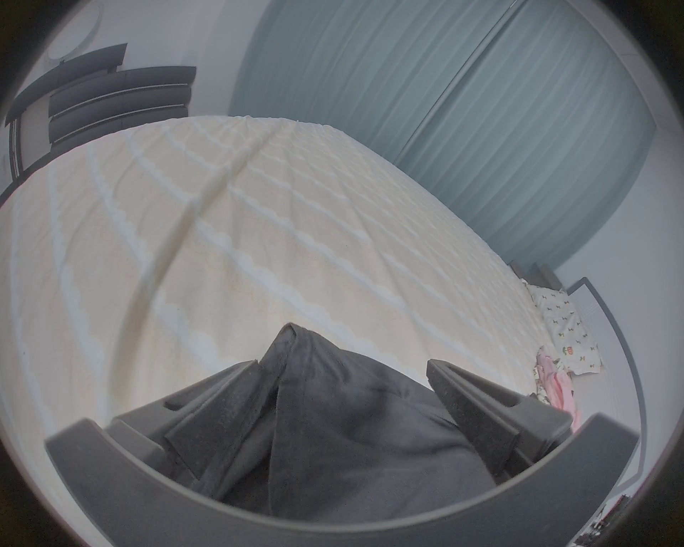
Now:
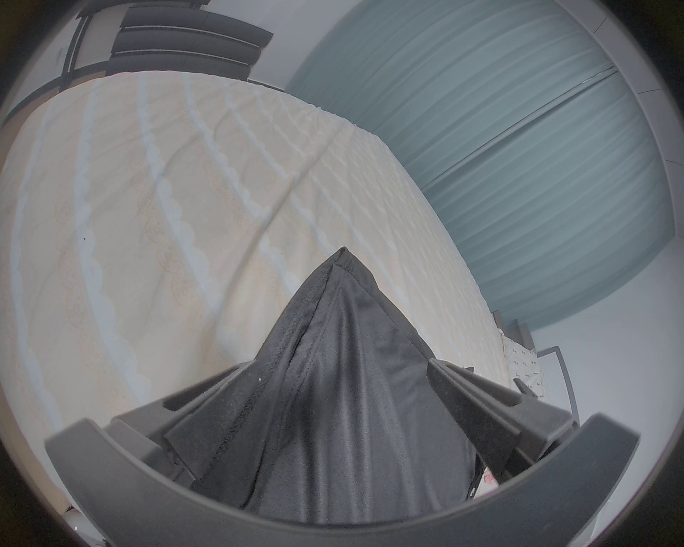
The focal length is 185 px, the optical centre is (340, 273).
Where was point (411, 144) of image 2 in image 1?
[367, 121]
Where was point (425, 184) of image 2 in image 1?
[397, 154]
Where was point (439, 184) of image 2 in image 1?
[412, 149]
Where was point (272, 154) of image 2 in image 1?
[179, 185]
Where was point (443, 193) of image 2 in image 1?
[419, 157]
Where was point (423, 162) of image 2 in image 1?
[385, 135]
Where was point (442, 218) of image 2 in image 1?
[426, 184]
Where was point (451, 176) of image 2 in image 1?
[420, 139]
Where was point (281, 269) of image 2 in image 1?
[183, 330]
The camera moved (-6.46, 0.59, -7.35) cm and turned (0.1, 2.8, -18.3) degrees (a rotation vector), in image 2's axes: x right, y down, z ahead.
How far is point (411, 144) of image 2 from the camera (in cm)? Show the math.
In image 1: (367, 121)
Lens distortion: too large to triangulate
Estimated depth ≈ 115.9 cm
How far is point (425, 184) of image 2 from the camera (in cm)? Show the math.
In image 1: (397, 154)
Lens distortion: too large to triangulate
Estimated depth ≈ 124.1 cm
